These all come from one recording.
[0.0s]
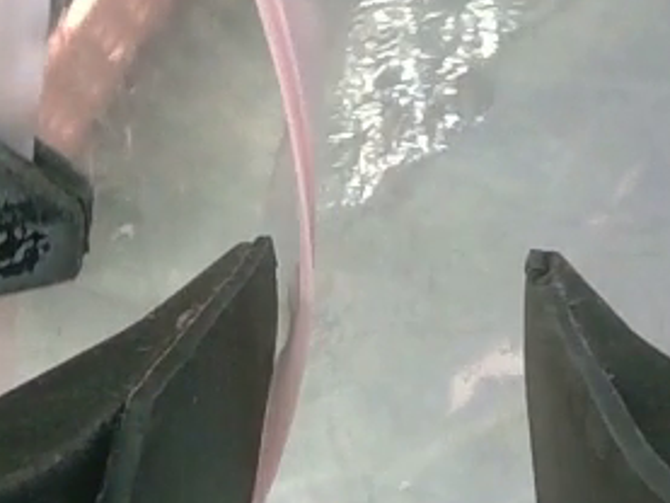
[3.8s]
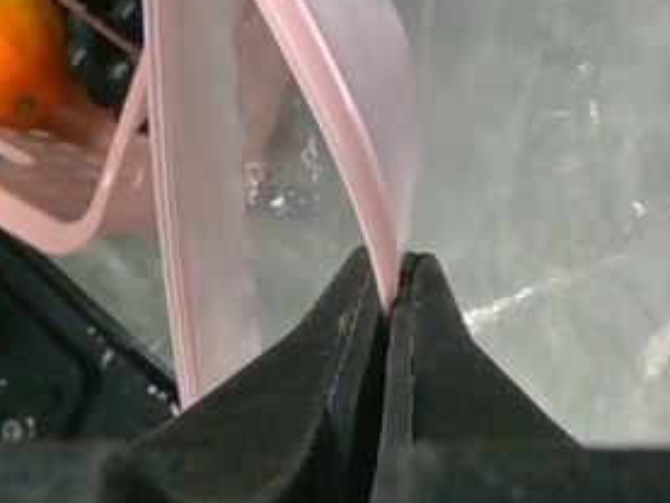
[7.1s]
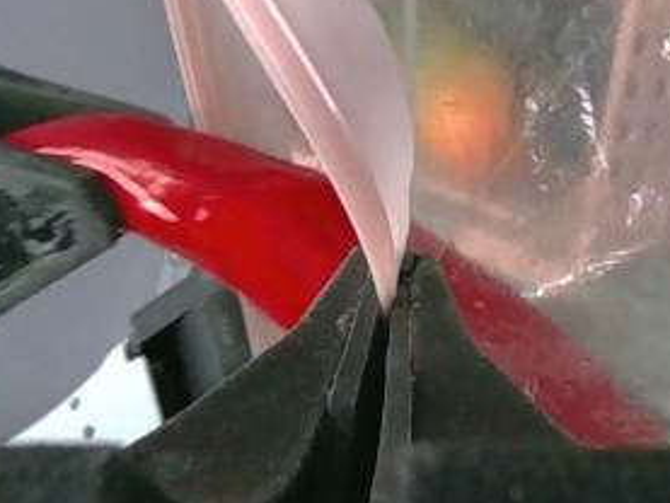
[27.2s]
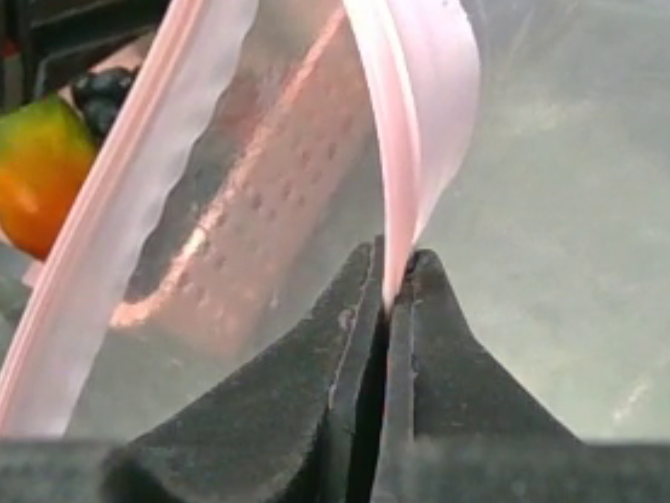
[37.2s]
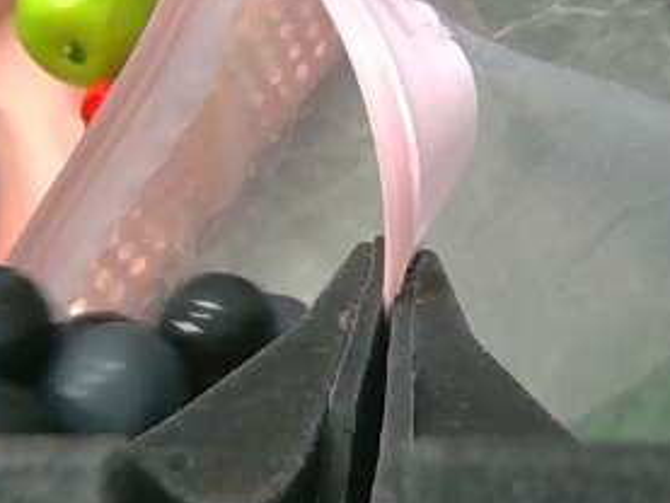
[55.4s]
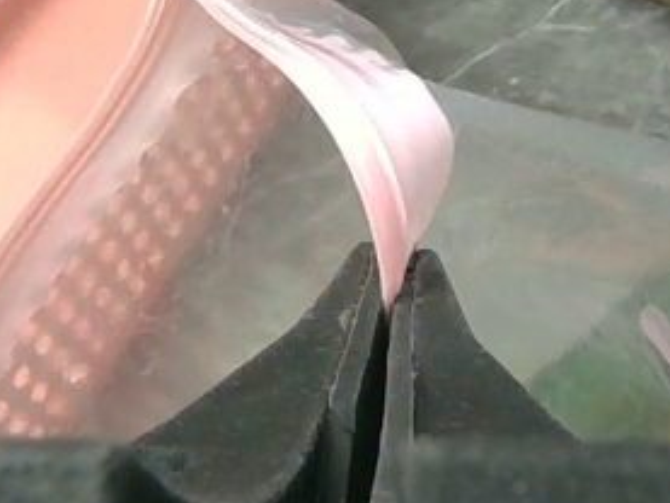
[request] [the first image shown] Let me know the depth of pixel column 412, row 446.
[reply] 35.9 centimetres
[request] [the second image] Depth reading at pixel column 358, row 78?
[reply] 12.4 centimetres
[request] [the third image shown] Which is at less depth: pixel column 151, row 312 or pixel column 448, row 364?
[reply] pixel column 448, row 364
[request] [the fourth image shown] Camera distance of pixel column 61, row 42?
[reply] 39.6 centimetres
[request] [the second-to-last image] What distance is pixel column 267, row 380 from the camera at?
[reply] 9.7 centimetres
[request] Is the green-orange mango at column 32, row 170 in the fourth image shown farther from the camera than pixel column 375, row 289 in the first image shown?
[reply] yes
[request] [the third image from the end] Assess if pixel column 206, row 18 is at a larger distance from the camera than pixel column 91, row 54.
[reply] no
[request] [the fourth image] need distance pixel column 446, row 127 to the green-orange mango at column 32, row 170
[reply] 39.0 centimetres
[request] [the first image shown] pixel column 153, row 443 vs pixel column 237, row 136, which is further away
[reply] pixel column 237, row 136
